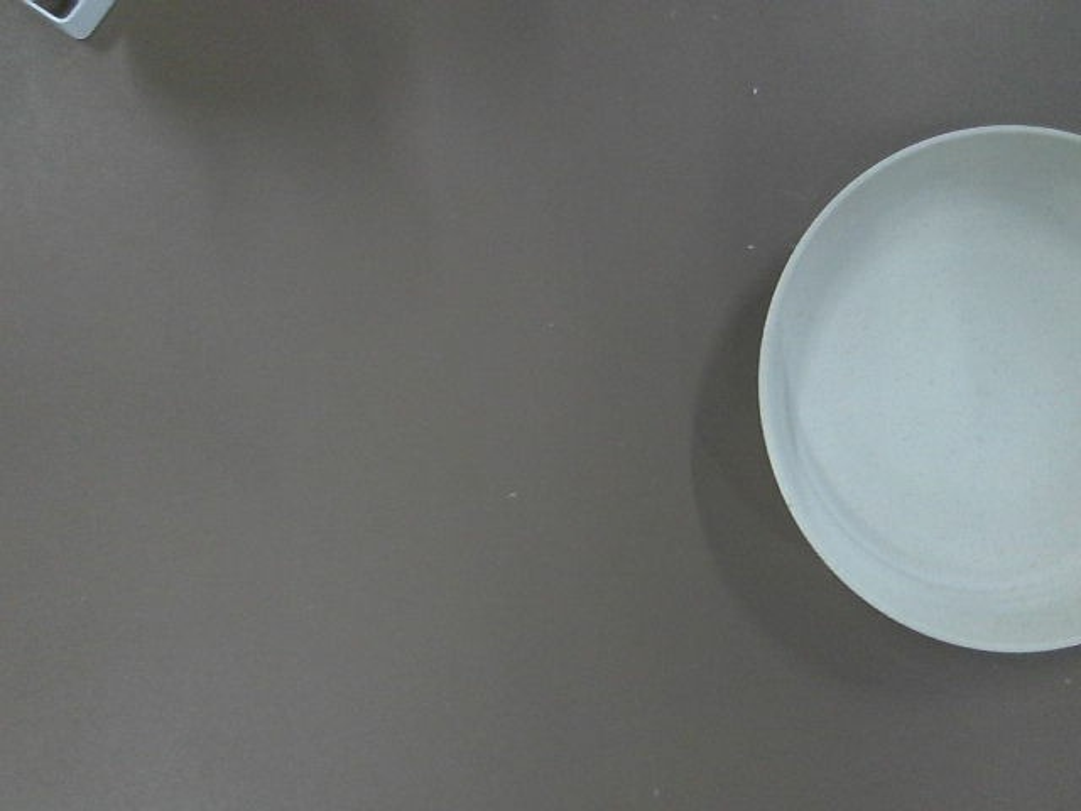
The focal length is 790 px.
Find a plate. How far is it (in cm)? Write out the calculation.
Location: (921, 364)
Endpoints: (919, 144), (919, 631)
Size in the image = 631 - 144 = 487 px
Real size: about 18.8 cm
Depth = focal length * real size / size in the image = 790 * 18.8 / 487 = 30.5 cm
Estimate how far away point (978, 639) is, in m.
0.300
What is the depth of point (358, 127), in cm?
32.4
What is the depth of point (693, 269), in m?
0.326
